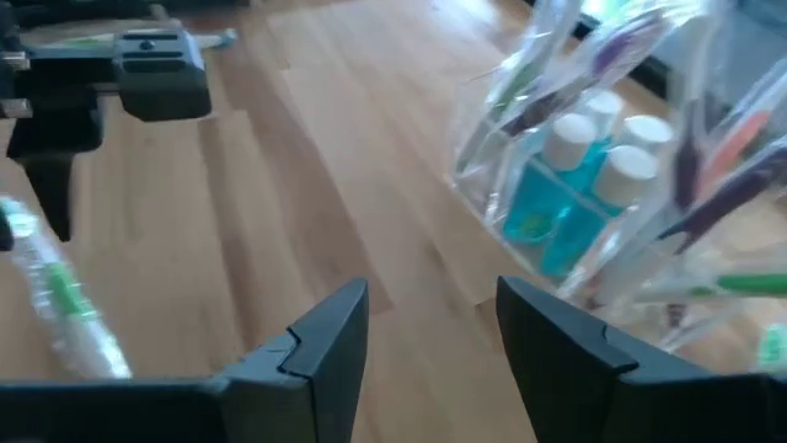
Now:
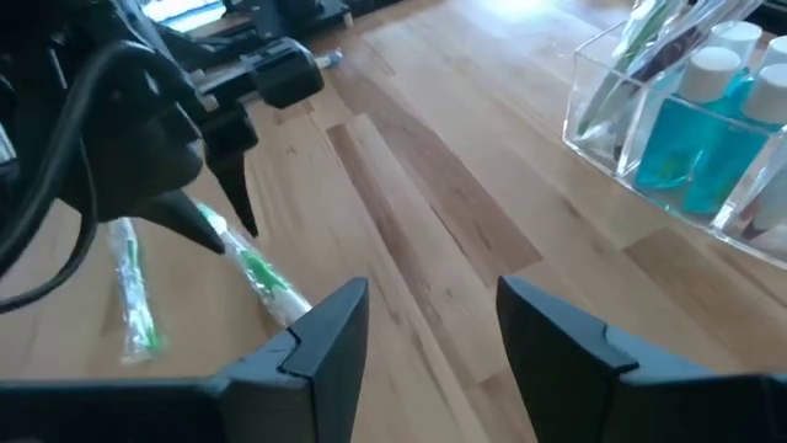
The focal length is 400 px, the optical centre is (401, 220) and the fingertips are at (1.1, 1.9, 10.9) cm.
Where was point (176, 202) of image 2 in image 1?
out of view
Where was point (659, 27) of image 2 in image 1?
[527, 84]
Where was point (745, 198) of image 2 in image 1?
[593, 267]
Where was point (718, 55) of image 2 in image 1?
[575, 128]
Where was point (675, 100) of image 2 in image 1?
[534, 163]
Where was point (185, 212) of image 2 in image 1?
out of view
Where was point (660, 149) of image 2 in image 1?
[524, 206]
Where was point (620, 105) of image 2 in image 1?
[493, 152]
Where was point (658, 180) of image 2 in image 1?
[522, 234]
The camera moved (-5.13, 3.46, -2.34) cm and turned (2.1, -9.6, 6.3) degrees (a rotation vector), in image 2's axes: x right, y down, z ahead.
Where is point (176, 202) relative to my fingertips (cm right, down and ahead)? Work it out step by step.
In image 1: out of view, so can't triangulate
Depth by eye ~ 22.2 cm
Right of the camera = (x - centre x) * depth / focal length = (176 - 401) * 22.2 / 400 = -12.5 cm
Down from the camera = (y - centre y) * depth / focal length = (202 - 220) * 22.2 / 400 = -1.0 cm
Offset = (right, down, depth) - fingertips = (-12.5, -1.0, 22.2) - (1.1, 1.9, 10.9) = (-13.6, -2.9, 11.3) cm
Between the fingers? no
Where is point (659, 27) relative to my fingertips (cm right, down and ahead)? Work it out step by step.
In image 1: (527, 84)
Lens distortion: small
Without the rotation = (527, 84) rotated by (-2.1, 9.6, -6.3) degrees = (587, 74)
Parallax in x = 587 - 659 = -72 px
Pixels from centre = 587 - 401 = 186 px
Depth = (focal length * move right - pixels from centre * move ahead) / parallax = (400 * (-5.13) - 186 * (-2.34)) / (-72) = (-2052 - (-435.24)) / (-72) = -1616.76 / (-72) = 22.5 cm
Right of the camera ~ 14.8 cm
Down from the camera ~ -11.0 cm
Offset = (right, down, depth) - fingertips = (14.8, -11.0, 22.5) - (1.1, 1.9, 10.9) = (13.7, -12.9, 11.6) cm
Between the fingers? no
